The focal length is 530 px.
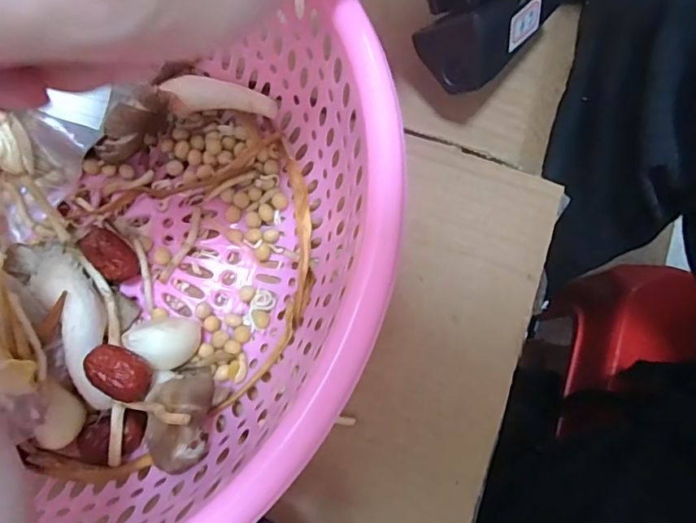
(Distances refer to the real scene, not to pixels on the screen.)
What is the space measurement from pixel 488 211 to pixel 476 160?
0.025 metres

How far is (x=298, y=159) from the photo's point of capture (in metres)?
0.233

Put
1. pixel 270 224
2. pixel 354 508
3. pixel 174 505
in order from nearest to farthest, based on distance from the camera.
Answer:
pixel 174 505 → pixel 354 508 → pixel 270 224

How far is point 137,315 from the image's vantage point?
22.5 centimetres

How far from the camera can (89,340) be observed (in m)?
0.201

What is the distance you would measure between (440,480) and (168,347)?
12.1cm

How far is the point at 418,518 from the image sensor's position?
0.703 feet

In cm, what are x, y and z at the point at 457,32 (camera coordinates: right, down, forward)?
(4.3, -8.9, 20.6)

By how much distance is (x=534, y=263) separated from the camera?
235 millimetres

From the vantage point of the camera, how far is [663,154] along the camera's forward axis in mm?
266

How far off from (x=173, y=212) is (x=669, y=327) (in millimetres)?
497

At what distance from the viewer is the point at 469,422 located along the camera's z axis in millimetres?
223

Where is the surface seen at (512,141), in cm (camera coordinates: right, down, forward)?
(7.6, -5.6, 24.5)

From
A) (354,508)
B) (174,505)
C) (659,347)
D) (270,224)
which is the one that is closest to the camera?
(174,505)

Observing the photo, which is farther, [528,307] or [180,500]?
[528,307]

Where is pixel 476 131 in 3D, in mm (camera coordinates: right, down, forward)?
(60, -60, 245)

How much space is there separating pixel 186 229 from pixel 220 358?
0.200ft

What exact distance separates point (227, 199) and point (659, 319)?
18.79 inches

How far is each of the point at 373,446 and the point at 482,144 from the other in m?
0.142

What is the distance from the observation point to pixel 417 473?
21.8 centimetres

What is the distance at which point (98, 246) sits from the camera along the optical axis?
21.5 centimetres

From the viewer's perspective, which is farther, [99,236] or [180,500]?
[99,236]

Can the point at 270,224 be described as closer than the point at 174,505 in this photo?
No
